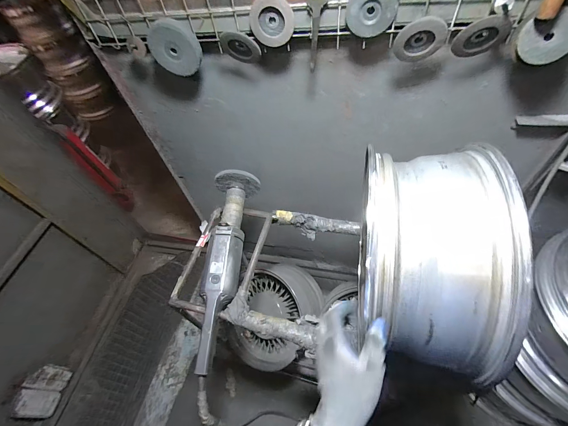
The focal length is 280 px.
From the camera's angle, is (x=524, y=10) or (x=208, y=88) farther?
(x=208, y=88)

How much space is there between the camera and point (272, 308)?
1032mm

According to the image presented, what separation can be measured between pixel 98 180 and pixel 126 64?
2.450ft

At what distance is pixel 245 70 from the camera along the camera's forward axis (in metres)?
0.723

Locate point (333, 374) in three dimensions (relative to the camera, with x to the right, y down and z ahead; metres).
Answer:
(0.061, 0.202, 0.344)

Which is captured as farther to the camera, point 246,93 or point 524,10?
point 246,93

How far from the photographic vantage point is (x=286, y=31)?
1.912 ft

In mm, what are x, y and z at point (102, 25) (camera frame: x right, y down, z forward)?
(-434, -447, 659)

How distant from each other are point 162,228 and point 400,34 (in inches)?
61.25

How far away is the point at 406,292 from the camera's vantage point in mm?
397

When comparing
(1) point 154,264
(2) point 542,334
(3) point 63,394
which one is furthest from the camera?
(1) point 154,264

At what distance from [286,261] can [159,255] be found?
0.742 m

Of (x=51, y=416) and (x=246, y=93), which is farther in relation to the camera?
(x=51, y=416)

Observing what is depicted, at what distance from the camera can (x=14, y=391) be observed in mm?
1040

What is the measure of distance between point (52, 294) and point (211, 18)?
132.4cm

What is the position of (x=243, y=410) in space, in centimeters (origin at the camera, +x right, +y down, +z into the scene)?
(-16.3, 79.5, 110.8)

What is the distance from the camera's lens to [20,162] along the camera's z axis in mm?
1063

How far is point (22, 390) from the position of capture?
1061 millimetres

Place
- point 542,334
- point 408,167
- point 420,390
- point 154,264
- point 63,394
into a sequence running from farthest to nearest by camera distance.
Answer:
1. point 154,264
2. point 63,394
3. point 420,390
4. point 542,334
5. point 408,167

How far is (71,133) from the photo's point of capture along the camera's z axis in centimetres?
120.7

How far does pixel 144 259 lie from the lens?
159.7 centimetres

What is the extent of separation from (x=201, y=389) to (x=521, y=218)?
2.136 ft

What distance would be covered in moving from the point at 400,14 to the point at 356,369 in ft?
2.041
